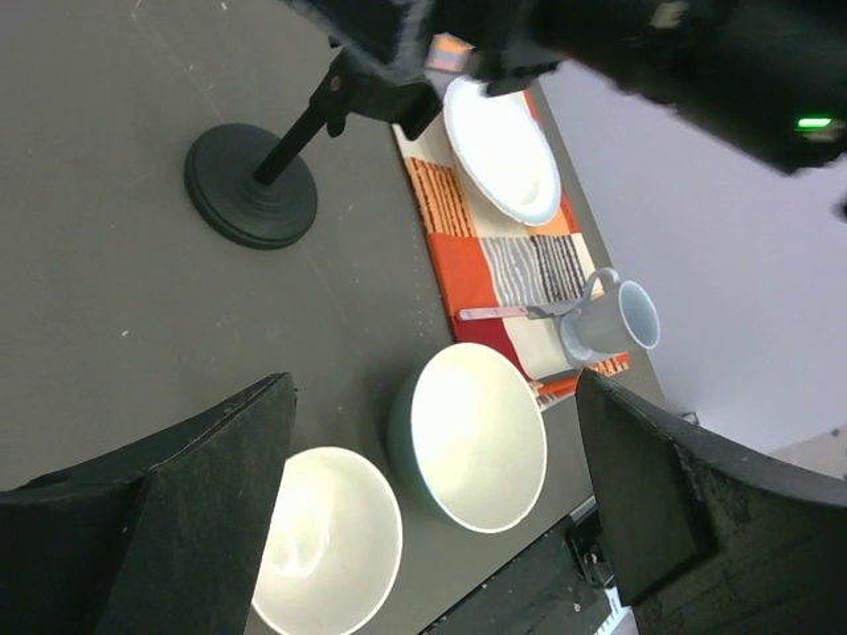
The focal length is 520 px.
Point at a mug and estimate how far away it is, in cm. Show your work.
Pixel: (613, 323)
Endpoints: (581, 300), (660, 335)
Size in pixels = √((660 − 581)² + (335 − 300)²) = 86 px
Real size ≈ 10.3 cm
Distance = focal length × real size ÷ size in pixels = 520 × 10.3 ÷ 86 = 62.3 cm
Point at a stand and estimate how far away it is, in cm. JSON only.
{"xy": [252, 188], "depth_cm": 42.1}
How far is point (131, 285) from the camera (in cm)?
35.7
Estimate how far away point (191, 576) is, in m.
0.088
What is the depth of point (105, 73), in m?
0.390
